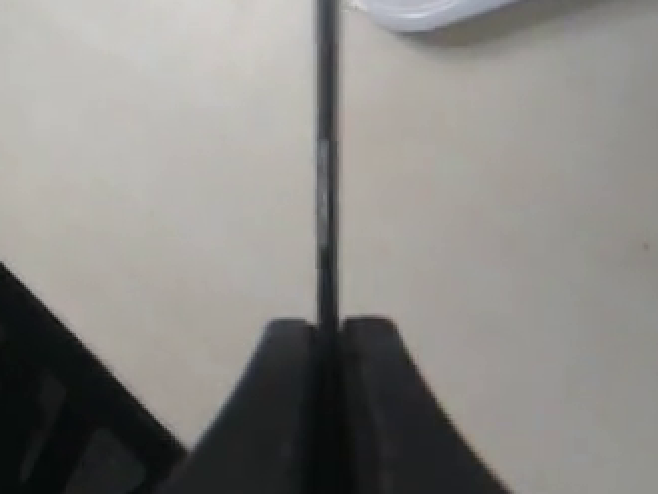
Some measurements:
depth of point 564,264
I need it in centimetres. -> 22.2 centimetres
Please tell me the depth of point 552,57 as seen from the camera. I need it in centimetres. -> 22.4 centimetres
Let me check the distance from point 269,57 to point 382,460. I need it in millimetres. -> 194 millimetres
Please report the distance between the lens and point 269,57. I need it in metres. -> 0.267 metres
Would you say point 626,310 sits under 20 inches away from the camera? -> yes
